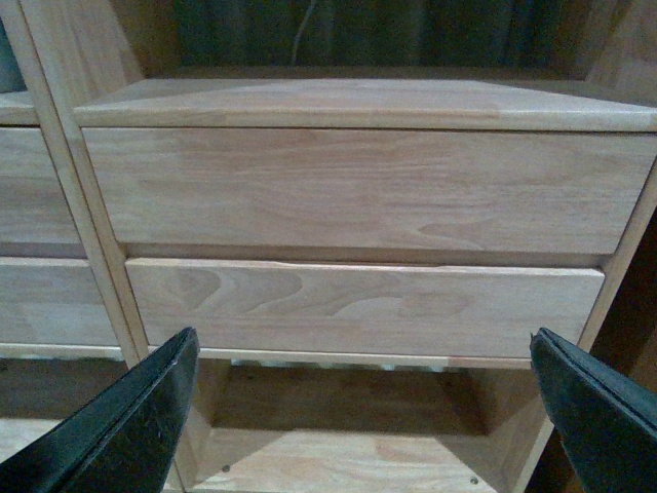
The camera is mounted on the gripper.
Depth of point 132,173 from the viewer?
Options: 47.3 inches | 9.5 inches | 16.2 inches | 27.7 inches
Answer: 16.2 inches
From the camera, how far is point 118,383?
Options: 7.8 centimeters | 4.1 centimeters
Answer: 7.8 centimeters
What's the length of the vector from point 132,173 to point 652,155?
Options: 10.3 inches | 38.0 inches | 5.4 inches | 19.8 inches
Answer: 19.8 inches
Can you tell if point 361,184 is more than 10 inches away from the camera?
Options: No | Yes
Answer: Yes
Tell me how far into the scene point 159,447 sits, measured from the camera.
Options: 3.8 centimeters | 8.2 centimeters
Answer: 8.2 centimeters
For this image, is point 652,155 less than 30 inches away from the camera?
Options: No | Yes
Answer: Yes
